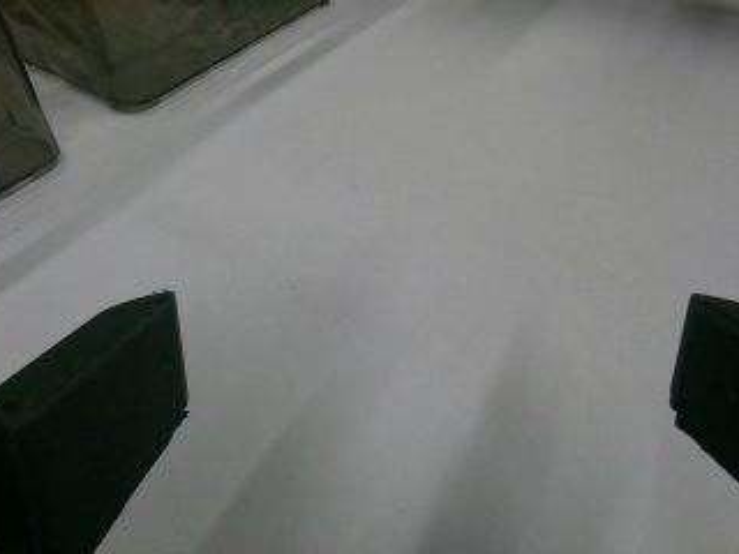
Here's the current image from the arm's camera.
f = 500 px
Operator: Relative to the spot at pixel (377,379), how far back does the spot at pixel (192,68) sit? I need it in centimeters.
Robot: Compared with the spot at pixel (377,379), the spot at pixel (192,68) is farther from the lens by 7.3 centimeters.
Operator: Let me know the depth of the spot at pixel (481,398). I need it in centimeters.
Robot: From the look of it, the spot at pixel (481,398) is 13.6 centimeters from the camera.
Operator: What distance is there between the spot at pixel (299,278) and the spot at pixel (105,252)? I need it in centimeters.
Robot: The estimated distance from the spot at pixel (105,252) to the spot at pixel (299,278) is 5.9 centimeters.
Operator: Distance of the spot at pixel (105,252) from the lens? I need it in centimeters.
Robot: In camera coordinates, the spot at pixel (105,252) has a depth of 15.3 centimeters.
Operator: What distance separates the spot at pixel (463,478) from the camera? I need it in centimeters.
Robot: The z-distance from the camera to the spot at pixel (463,478) is 12.2 centimeters.
